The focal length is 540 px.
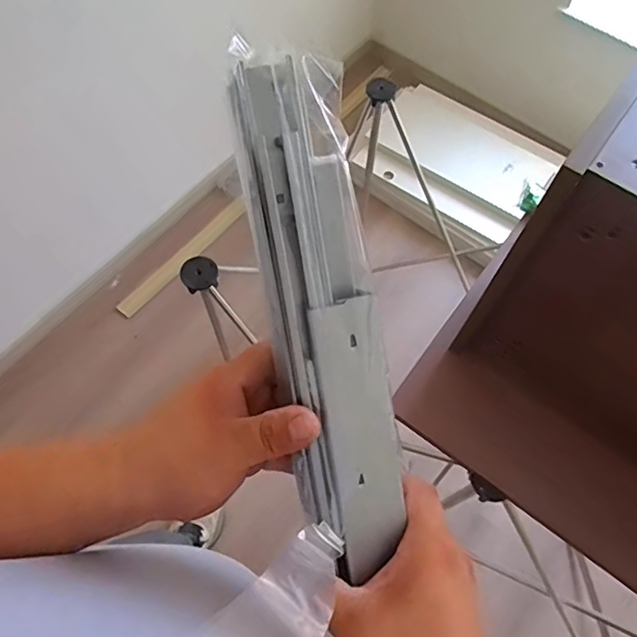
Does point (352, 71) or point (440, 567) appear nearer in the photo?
point (440, 567)

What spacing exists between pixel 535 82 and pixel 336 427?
2.505 m

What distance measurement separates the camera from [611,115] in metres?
0.492

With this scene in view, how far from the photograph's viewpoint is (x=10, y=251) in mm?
505

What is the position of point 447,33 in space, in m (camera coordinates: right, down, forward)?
(0.580, -1.275, 2.441)

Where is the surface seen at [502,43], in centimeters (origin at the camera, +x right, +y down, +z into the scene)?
(80.1, -119.3, 236.6)

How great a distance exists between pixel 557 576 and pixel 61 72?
152.1cm

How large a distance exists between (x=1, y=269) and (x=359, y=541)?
40.9 centimetres

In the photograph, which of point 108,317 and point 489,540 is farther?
point 108,317

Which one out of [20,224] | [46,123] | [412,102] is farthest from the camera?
[412,102]

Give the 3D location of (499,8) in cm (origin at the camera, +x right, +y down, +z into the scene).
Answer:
(78.1, -133.3, 234.3)

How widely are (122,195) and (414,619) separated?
18.59 inches

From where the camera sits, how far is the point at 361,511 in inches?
13.25

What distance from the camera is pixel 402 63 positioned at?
8.028 ft

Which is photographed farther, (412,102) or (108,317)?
(412,102)

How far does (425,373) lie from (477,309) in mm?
161

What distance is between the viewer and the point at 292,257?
0.308 meters

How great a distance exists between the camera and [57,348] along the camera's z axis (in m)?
1.603

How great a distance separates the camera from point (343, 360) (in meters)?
0.317

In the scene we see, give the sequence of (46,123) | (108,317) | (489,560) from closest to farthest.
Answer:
(46,123) < (489,560) < (108,317)

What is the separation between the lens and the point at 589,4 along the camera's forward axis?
1.830 m

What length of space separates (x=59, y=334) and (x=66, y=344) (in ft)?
0.139

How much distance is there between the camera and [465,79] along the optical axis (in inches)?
96.76
